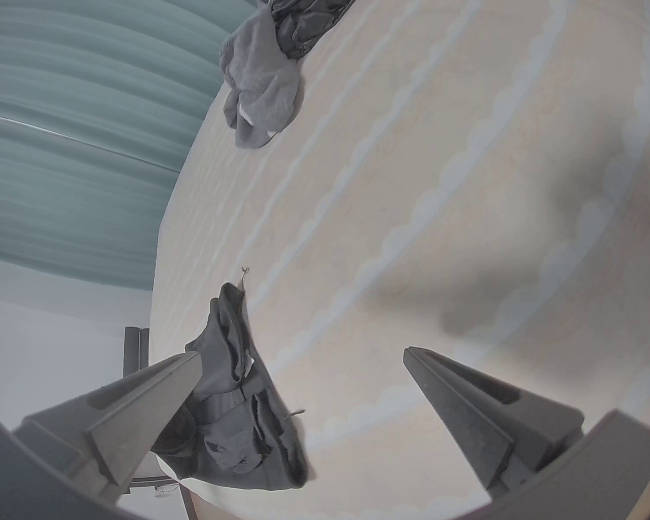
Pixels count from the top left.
closest to lens, point (483, 251) or point (134, 329): Point (483, 251).
straight-line distance point (416, 321) to point (265, 229): 7.6 inches.
range to point (416, 321): 5.0 inches.
line length point (134, 329) to point (483, 251): 111.8 inches.
farthest of point (231, 177) and point (465, 96): Point (231, 177).
point (269, 246) to point (231, 177) dist: 8.8 inches.
point (269, 246) camera range: 9.6 inches.
